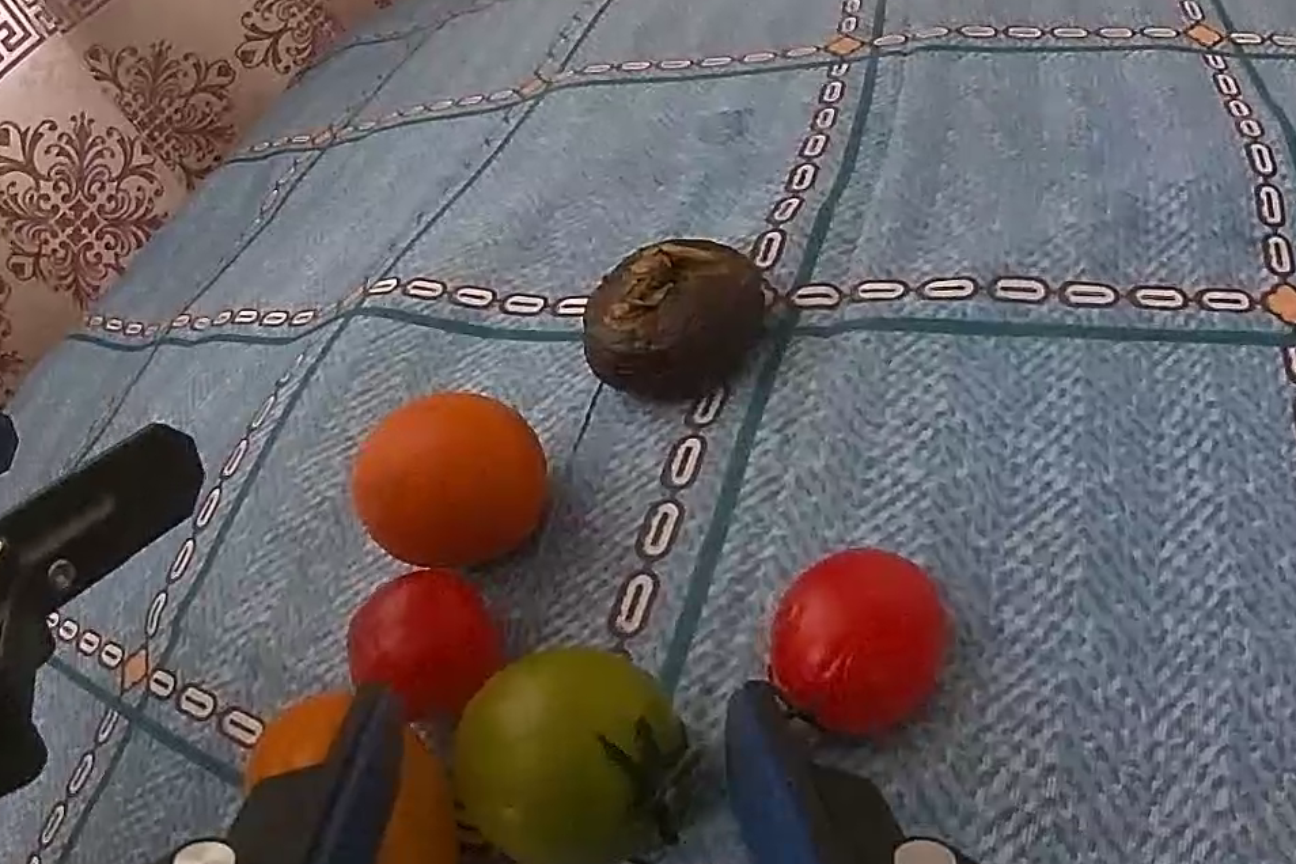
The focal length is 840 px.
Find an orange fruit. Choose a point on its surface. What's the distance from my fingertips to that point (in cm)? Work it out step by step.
Where the fingertips would meet: pixel (563, 727), depth ≈ 12.9 cm
Orange fruit: pixel (448, 478), depth ≈ 15.5 cm
Ahead = object depth - fingertip depth = 15.5 - 12.9 = 2.6 cm
Right of the fingertips ≈ -2.1 cm
Down from the fingertips ≈ -4.0 cm
Distance = sqrt(ahead^2 + right^2 + down^2) = sqrt(2.6^2 + (-2.1)^2 + (-4.0)^2) = 5.2 cm
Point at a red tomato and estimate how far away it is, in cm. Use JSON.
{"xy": [856, 632], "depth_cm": 11.0}
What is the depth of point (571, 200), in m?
0.24
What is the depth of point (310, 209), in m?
0.33
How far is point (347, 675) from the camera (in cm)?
17.1
